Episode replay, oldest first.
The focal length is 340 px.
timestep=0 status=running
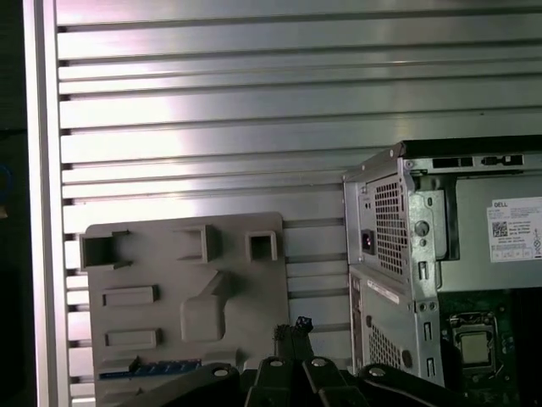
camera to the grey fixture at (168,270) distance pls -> ~367 millimetres
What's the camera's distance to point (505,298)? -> ~366 millimetres
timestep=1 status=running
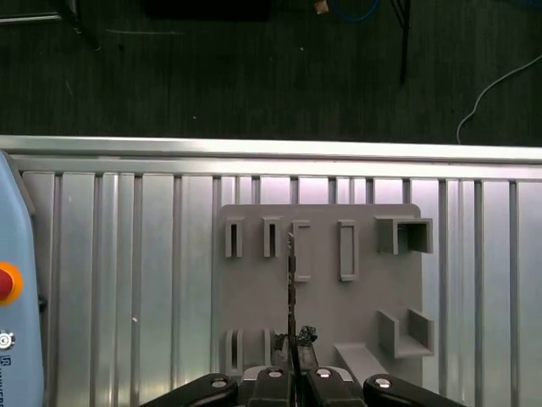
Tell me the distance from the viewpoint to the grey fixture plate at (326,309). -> ~337 millimetres
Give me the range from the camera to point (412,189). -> ~353 millimetres
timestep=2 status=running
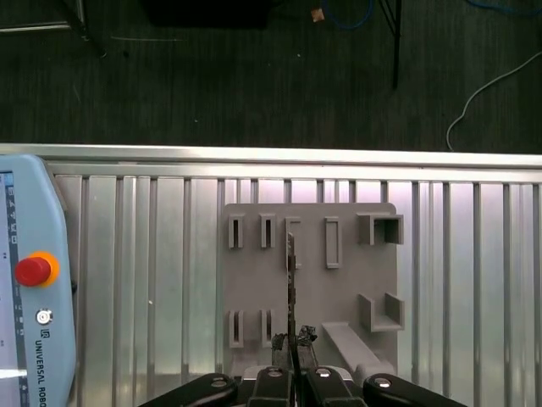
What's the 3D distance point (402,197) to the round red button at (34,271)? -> ~411 millimetres
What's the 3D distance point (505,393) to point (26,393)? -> ~553 millimetres
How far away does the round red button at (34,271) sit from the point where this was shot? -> ~328 millimetres
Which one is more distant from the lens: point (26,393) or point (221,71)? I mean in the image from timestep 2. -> point (221,71)
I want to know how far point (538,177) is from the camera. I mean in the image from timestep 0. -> ~227 millimetres
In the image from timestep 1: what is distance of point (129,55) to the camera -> ~1128 millimetres
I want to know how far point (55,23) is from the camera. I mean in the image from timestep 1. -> ~1120 millimetres
